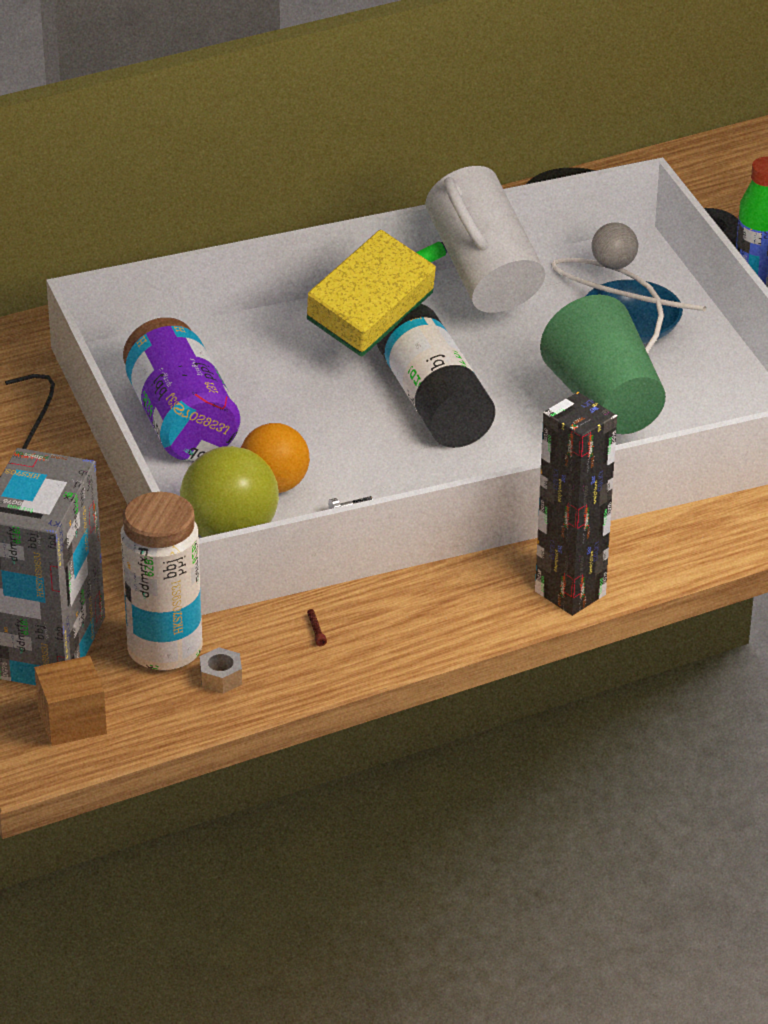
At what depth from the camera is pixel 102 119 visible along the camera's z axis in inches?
115.20

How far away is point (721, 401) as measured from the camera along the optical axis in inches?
111.80

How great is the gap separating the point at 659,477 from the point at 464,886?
879mm

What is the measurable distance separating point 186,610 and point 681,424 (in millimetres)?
530

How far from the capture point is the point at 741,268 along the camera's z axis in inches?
113.42

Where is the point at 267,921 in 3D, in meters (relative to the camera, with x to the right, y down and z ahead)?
(-0.124, 0.436, 3.411)

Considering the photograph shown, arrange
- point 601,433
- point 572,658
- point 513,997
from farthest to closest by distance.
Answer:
point 572,658, point 513,997, point 601,433

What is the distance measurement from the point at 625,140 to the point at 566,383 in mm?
565

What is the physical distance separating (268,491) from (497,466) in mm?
229

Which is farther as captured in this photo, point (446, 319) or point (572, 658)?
point (572, 658)

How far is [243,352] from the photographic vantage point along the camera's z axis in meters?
2.893

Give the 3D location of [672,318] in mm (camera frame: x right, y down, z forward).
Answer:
(262, -176, 2915)

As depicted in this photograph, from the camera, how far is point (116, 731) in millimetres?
2505

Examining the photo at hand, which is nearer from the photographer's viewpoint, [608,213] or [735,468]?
[735,468]

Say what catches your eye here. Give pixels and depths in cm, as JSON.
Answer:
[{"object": "nut", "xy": [221, 677], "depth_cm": 252.9}, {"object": "box", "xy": [575, 502], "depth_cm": 254.3}]

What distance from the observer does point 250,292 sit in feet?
9.629

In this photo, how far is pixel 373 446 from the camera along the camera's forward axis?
9.140 ft

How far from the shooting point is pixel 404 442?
279.1 cm
